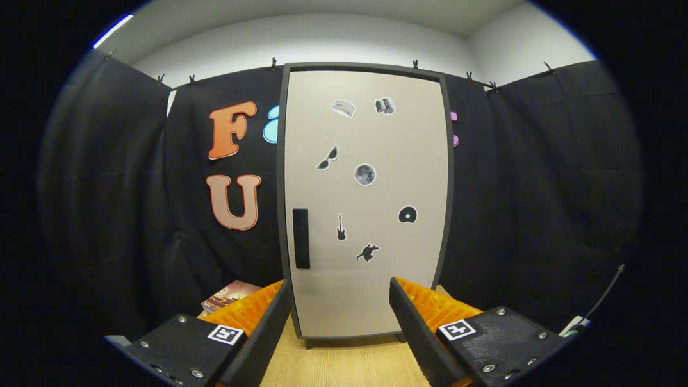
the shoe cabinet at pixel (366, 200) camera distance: 42.8 cm
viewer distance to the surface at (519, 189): 82.4 cm
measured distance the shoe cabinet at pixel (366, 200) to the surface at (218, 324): 37.7 cm
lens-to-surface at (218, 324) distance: 7.3 cm
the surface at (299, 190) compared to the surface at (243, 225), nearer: the surface at (299, 190)
